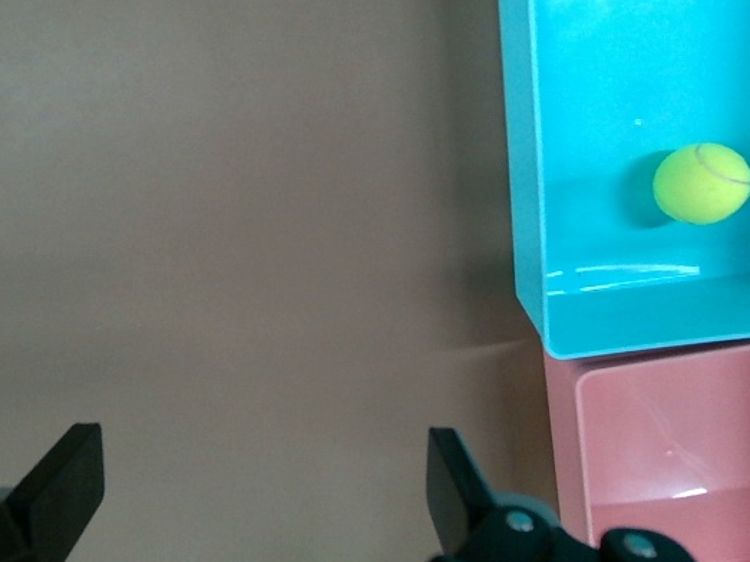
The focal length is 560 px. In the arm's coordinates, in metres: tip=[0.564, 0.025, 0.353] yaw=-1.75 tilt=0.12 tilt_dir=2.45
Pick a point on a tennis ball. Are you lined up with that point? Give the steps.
Tennis ball: at (701, 182)
Where the gripper would land: (312, 221)
Gap right in the picture ≈ 0.314 m
Gap up in the picture ≈ 0.038 m
Picture right, in the arm's axes = (cos(yaw), sin(yaw)) = (cos(-1.75), sin(-1.75)) = (-0.178, -0.984)
Picture up, in the arm's axes = (-sin(yaw), cos(yaw)) = (0.984, -0.178)
Move = gap right × picture right + gap up × picture up = 0.314 × (-0.178, -0.984) + 0.038 × (0.984, -0.178) = (-0.018, -0.316) m
Target = tip + move = (0.564, 0.025) + (-0.018, -0.316) = (0.546, -0.291) m
Distance to move = √((-0.018)² + (-0.316)²) = 0.317 m
Lined up (within 0.02 m)? 0.317 ≥ 0.02, so no
